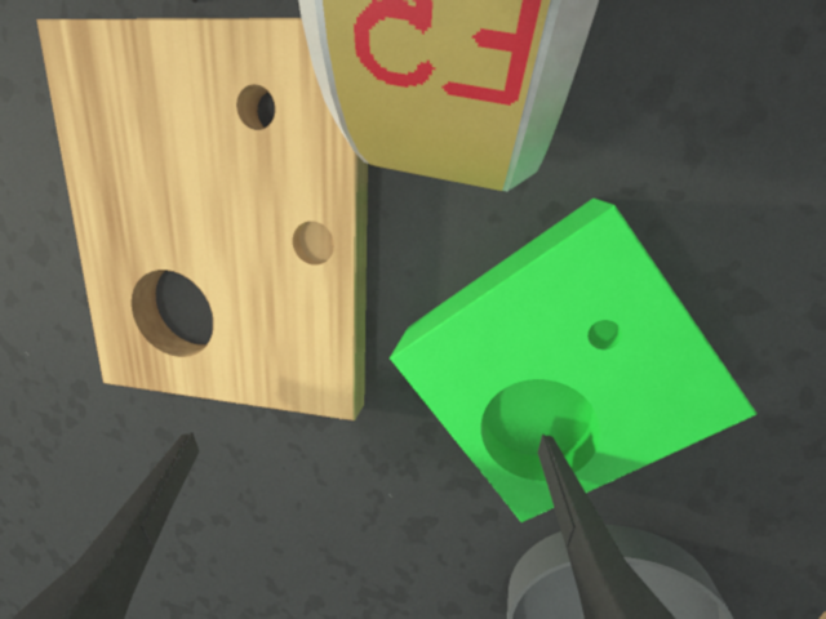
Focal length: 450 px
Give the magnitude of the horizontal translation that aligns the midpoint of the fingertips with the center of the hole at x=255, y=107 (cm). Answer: Around 9.4 centimetres.
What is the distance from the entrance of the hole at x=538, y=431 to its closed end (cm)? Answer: Around 1.1 centimetres.
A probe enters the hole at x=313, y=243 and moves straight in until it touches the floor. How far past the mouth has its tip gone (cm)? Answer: Around 0.5 centimetres.
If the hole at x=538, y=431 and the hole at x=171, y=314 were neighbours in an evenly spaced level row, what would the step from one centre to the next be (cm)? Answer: Around 11.9 centimetres.
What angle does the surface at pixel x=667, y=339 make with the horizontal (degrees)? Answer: Around 0°.
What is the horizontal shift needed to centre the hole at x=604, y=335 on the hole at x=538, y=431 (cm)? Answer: Around 3.1 centimetres.
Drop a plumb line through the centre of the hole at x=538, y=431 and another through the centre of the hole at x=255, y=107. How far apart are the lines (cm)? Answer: Around 11.5 centimetres.
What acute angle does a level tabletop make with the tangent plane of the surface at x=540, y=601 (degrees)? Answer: Around 0°.
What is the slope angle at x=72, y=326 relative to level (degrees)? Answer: Around 0°.
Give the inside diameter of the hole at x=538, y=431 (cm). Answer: Around 3.1 centimetres.
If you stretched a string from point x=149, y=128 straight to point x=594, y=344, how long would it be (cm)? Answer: Around 13.7 centimetres.
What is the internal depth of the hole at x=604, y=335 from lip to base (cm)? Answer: Around 0.5 centimetres.
